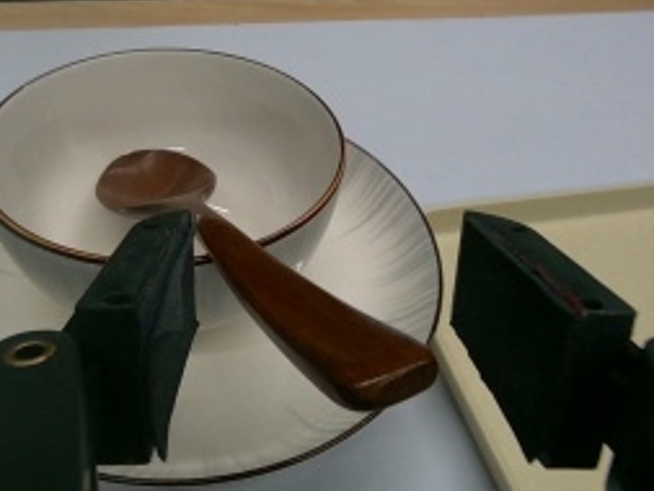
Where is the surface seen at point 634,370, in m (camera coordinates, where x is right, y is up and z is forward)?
(0.038, -0.016, 0.074)

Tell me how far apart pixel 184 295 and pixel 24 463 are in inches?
1.71

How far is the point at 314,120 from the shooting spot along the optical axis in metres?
0.250

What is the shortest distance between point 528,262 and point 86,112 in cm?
22.6

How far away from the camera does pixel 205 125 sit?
0.270m

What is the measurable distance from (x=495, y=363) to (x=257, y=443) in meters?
0.123

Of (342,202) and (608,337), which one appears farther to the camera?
(342,202)

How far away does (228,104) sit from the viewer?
26.7 cm

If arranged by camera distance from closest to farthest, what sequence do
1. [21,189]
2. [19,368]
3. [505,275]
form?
[19,368] → [505,275] → [21,189]

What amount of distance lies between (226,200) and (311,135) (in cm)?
5.0

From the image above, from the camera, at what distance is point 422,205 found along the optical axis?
30.8cm

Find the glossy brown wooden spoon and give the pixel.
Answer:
(280, 293)

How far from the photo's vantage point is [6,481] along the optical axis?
0.050 m

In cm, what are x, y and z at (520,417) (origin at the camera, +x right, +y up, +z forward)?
(2.8, -2.5, 8.6)

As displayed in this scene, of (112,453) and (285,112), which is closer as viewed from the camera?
(112,453)

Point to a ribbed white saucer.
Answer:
(383,259)

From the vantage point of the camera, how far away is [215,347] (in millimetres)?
224

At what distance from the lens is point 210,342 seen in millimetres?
224

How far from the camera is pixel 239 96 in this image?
10.43 inches
